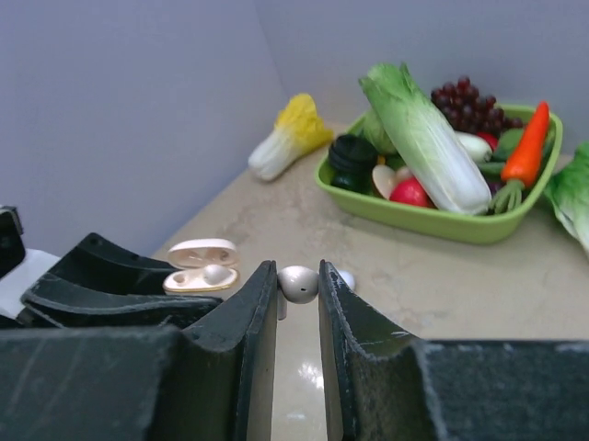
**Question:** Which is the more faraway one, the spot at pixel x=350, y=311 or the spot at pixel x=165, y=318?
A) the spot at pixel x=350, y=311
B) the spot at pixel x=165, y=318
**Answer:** B)

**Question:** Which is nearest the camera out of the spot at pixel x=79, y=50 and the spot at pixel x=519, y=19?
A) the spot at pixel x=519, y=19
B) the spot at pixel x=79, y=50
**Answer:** A)

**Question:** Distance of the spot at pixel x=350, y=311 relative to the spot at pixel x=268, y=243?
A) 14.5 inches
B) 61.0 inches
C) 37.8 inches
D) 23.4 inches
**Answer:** D)

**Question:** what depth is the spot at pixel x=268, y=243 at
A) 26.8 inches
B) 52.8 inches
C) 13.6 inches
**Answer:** A)

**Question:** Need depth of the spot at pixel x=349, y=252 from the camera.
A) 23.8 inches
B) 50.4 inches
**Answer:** A)

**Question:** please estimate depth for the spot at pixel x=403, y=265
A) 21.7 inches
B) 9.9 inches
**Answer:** A)

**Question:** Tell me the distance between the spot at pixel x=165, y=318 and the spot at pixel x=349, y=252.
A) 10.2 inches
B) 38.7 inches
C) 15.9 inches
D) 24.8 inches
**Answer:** C)

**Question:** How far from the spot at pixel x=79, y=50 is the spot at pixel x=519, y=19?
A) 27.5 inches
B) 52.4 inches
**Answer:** A)

